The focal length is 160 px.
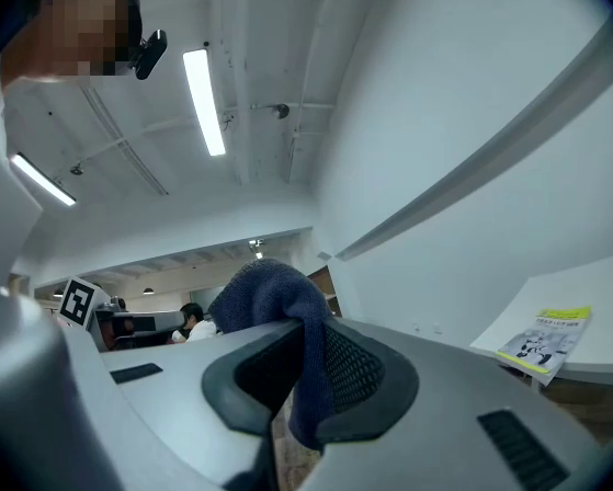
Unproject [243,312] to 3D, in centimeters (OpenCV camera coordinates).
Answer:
(-4.6, 5.0, 11.5)

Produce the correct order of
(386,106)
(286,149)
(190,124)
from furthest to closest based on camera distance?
(286,149)
(190,124)
(386,106)

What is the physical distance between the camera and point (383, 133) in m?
1.145

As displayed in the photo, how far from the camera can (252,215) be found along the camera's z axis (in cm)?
289.9

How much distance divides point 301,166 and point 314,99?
1284 millimetres

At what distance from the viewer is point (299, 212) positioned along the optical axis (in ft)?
10.081

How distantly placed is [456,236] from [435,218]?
215 mm

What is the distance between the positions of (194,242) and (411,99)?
335.5cm

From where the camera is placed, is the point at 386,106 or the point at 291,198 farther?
the point at 291,198

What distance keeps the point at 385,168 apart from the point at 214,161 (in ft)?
8.868

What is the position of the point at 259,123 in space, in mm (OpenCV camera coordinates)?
(-684, -1707, 1952)

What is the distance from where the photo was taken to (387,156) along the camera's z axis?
118.7 cm

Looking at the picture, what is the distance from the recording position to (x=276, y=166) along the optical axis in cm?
294.3

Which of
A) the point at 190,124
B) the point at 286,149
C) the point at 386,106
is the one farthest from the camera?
the point at 286,149

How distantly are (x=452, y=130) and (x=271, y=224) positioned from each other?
2736 mm

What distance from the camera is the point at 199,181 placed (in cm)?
280.0

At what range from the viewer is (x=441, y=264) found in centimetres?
108.5

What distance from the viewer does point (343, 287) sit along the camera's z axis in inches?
107.68

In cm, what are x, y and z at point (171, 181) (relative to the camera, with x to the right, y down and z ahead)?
(-254.9, -116.4, 250.9)

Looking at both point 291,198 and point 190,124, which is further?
point 291,198

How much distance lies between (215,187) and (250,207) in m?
0.852

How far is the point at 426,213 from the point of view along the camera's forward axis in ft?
3.722

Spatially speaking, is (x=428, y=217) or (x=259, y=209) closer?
(x=428, y=217)
